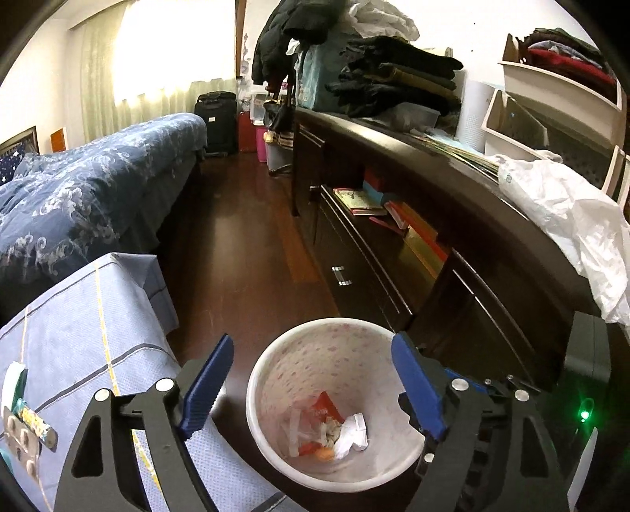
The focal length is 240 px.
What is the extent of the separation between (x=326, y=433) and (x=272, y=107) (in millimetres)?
1741

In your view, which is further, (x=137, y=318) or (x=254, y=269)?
(x=254, y=269)

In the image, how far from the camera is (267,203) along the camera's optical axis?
1.517 meters

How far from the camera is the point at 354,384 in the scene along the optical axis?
399 millimetres

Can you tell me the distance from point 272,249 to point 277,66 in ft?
3.552

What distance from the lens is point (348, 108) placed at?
22.17 inches

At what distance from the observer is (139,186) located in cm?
57.9

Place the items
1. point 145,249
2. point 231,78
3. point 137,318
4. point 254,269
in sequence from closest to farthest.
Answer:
point 137,318, point 145,249, point 254,269, point 231,78

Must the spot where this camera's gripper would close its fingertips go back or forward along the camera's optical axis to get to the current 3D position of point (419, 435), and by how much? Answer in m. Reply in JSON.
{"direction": "forward", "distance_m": 0.074}

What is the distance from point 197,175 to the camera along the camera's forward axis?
1781 mm

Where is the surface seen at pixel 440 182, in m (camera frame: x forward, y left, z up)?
(0.291, -0.184, 0.125)

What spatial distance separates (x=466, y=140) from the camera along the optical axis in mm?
424

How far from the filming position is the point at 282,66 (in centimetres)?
101.1

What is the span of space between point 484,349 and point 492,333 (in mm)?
28

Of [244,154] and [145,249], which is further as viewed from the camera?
[244,154]

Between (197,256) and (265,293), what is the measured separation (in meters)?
0.420

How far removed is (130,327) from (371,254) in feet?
1.622

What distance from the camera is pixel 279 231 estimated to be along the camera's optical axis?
1.264 m

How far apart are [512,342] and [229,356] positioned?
29.3cm

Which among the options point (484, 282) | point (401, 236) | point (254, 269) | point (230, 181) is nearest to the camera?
point (484, 282)

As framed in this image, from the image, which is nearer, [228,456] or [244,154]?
[228,456]

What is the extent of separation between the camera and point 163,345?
0.675 feet

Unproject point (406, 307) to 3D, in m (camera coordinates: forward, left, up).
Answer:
(0.429, -0.181, -0.070)

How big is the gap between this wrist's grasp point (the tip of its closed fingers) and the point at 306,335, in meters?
0.189

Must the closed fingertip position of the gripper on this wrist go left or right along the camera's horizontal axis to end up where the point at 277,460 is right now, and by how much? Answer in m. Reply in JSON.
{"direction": "left", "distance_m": 0.032}

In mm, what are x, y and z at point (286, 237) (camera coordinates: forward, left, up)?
(1226, 123, 168)

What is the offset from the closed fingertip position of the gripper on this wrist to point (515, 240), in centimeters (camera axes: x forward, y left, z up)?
(5.6, -21.7, 6.7)
